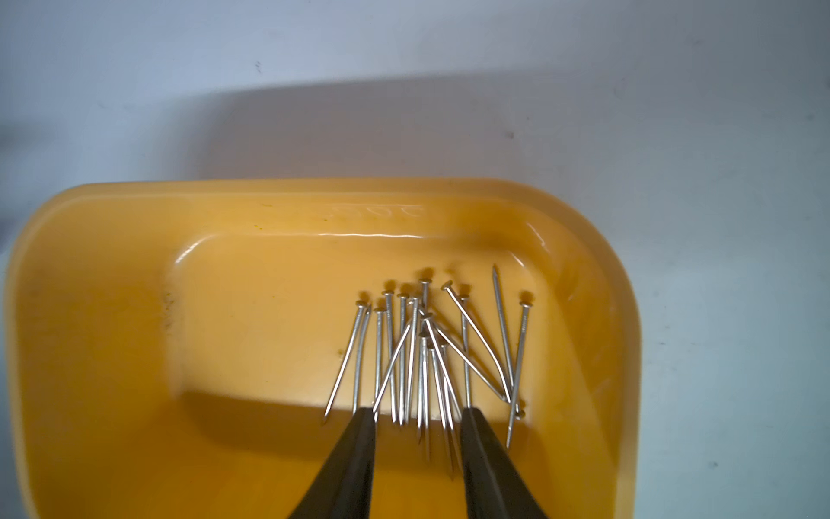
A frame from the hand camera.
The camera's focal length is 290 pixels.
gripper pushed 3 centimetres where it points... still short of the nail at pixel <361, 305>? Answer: yes
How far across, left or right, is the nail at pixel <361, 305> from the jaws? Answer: left 3.1 centimetres
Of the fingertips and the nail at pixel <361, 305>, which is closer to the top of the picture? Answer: the nail at pixel <361, 305>
